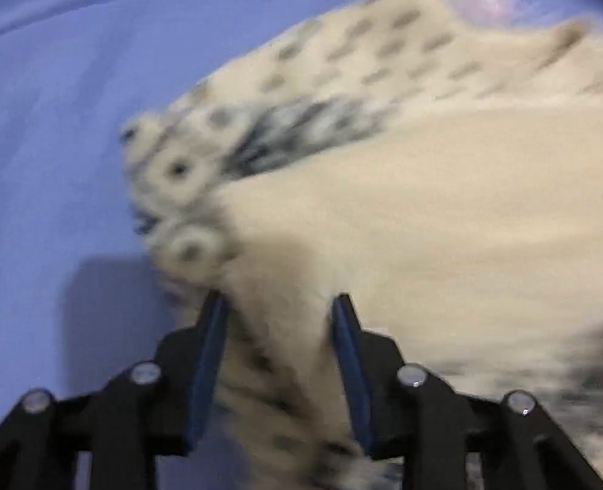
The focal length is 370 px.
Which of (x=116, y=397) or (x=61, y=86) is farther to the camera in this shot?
(x=61, y=86)

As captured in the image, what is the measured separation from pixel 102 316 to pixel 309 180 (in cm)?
10.9

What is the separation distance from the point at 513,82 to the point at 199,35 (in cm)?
18.9

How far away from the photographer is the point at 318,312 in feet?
0.41

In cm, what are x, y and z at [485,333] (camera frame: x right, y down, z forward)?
(7.4, 3.6, 13.5)

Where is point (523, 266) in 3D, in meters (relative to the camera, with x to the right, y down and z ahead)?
(0.096, 0.011, 0.141)

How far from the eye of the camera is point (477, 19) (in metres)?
0.23

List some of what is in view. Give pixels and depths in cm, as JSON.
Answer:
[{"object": "blue bedsheet", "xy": [31, 107], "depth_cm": 16.3}, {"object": "cream knitted garment", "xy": [454, 197], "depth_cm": 14.3}]

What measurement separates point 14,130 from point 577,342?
12.48 inches

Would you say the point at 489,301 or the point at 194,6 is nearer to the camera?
the point at 489,301

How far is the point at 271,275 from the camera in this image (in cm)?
12.8

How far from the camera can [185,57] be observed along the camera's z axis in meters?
0.18

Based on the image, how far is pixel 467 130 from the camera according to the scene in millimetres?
156

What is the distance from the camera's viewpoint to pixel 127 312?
0.498 feet

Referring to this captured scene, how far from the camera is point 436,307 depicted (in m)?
0.14

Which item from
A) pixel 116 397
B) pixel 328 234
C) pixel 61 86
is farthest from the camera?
pixel 61 86

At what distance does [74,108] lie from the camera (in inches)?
6.59

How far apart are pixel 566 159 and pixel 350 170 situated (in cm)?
12.6
